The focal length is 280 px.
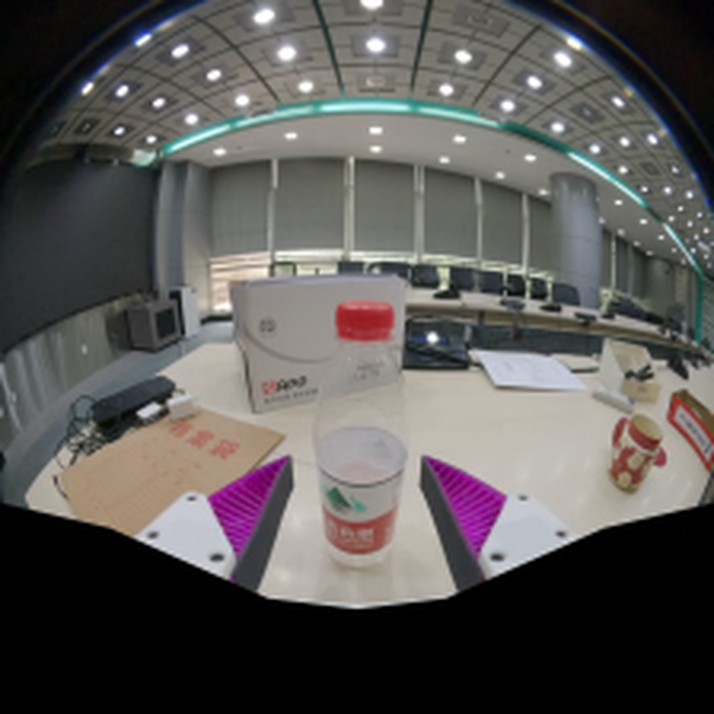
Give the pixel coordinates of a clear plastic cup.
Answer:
(361, 495)

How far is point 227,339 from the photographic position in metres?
3.444

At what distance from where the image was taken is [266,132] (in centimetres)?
273.4

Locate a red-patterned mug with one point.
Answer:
[635, 451]

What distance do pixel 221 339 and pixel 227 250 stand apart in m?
2.050

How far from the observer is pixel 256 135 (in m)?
2.782

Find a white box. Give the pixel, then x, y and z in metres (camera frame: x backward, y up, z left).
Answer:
(313, 339), at (-0.467, 0.027, 0.076)

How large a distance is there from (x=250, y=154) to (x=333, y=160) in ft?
5.006

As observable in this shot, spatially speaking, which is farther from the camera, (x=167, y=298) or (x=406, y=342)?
(x=167, y=298)

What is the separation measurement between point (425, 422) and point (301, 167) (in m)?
5.220

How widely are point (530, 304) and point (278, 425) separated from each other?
236.2 centimetres

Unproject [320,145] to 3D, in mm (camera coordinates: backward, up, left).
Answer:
(-3453, 3351, 612)

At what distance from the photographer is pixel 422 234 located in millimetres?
4835

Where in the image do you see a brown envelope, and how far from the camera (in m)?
(160, 466), 0.291 m

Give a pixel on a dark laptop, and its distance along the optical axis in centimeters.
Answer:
(438, 339), 72.7 centimeters

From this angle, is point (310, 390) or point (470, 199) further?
point (470, 199)

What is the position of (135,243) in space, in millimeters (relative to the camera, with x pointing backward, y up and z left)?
(-2579, 1514, 3028)

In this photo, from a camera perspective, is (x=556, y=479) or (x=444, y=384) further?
(x=444, y=384)

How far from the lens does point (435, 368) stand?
2.169 feet

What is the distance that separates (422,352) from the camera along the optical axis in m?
0.692

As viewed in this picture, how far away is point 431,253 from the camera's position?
4.983 meters

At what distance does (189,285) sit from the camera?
3.747 metres

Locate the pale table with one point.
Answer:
(527, 441)
